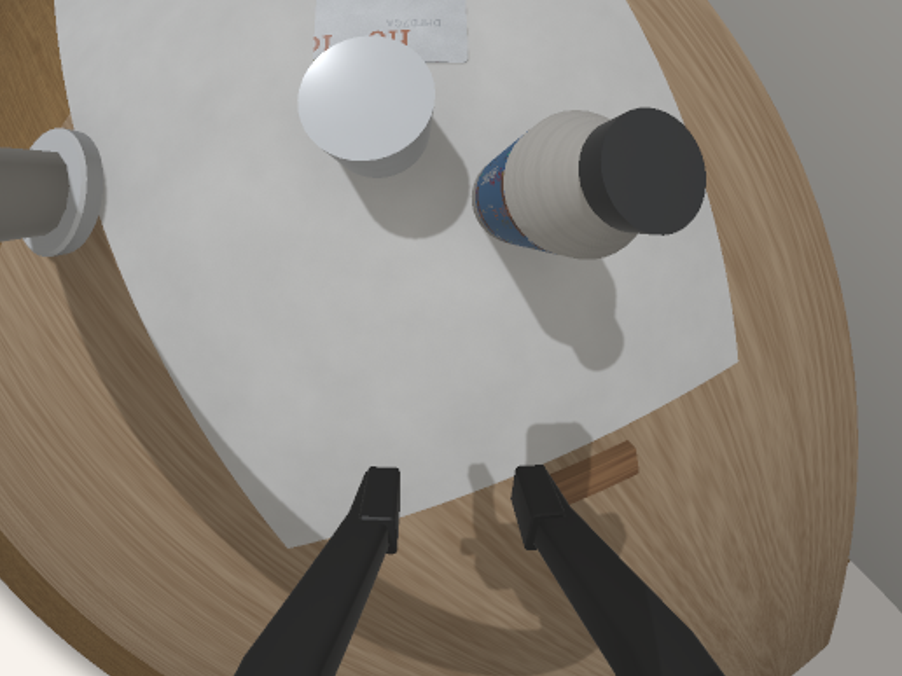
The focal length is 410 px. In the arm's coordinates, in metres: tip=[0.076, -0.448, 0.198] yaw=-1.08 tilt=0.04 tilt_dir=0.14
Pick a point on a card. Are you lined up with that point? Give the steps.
Card: at (395, 16)
Where the gripper would land: (435, 344)
Offset right in the picture ≈ -0.026 m
Offset up in the picture ≈ 0.191 m
Picture right, in the arm's axes = (cos(yaw), sin(yaw)) = (cos(-1.08), sin(-1.08)) = (0.471, -0.882)
Picture up, in the arm's axes = (-sin(yaw), cos(yaw)) = (0.882, 0.471)
Move = offset right * picture right + offset up * picture up = -0.026 * (0.471, -0.882) + 0.191 * (0.882, 0.471) = (0.156, 0.113) m
Target = tip + move = (0.076, -0.448) + (0.156, 0.113) = (0.232, -0.335) m
Length of the move = sqrt(0.156^2 + 0.113^2) = 0.193 m
Lined up (within 0.02 m)? 0.193 >= 0.02, so no
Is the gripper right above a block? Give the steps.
Block: at (596, 472)
Where the gripper would land: (435, 344)
Offset right in the picture ≈ 0.109 m
Offset up in the picture ≈ -0.084 m
Picture right, in the arm's axes = (cos(yaw), sin(yaw)) = (cos(-1.08), sin(-1.08)) = (0.471, -0.882)
Picture up, in the arm's axes = (-sin(yaw), cos(yaw)) = (0.882, 0.471)
Move = offset right * picture right + offset up * picture up = 0.109 * (0.471, -0.882) + (-0.084) * (0.882, 0.471) = (-0.023, -0.136) m
Target = tip + move = (0.076, -0.448) + (-0.023, -0.136) = (0.053, -0.584) m
Length of the move = sqrt((-0.023)^2 + (-0.136)^2) = 0.138 m
Lined up (within 0.02 m)? 0.138 >= 0.02, so no
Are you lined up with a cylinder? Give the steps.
Cylinder: at (369, 105)
Where the gripper would land: (435, 344)
Offset right in the picture ≈ -0.031 m
Offset up in the picture ≈ 0.115 m
Picture right, in the arm's axes = (cos(yaw), sin(yaw)) = (cos(-1.08), sin(-1.08)) = (0.471, -0.882)
Picture up, in the arm's axes = (-sin(yaw), cos(yaw)) = (0.882, 0.471)
Move = offset right * picture right + offset up * picture up = -0.031 * (0.471, -0.882) + 0.115 * (0.882, 0.471) = (0.087, 0.082) m
Target = tip + move = (0.076, -0.448) + (0.087, 0.082) = (0.163, -0.366) m
Length of the move = sqrt(0.087^2 + 0.082^2) = 0.120 m
Lined up (within 0.02 m)? 0.120 >= 0.02, so no
